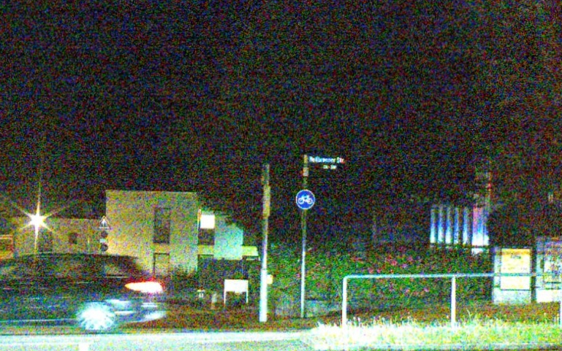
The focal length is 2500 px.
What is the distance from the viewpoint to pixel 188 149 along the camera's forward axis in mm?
79208

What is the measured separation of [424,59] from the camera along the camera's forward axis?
58.3 m

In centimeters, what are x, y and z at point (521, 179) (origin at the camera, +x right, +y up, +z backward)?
(575, -9, -6018)

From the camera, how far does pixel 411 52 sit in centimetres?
5864

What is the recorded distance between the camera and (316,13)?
5947 centimetres

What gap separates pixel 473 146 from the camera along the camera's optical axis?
5843 centimetres

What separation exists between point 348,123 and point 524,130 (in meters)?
5.48

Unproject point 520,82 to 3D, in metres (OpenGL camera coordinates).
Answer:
(4.91, 1.91, -51.56)

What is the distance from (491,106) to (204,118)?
21755 millimetres

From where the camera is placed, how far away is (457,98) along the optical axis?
58.9m

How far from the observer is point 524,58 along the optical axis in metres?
52.1

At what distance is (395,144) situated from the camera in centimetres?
5778

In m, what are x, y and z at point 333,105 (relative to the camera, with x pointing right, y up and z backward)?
(1.22, 1.62, -58.27)

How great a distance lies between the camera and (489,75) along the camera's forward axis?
59424 millimetres
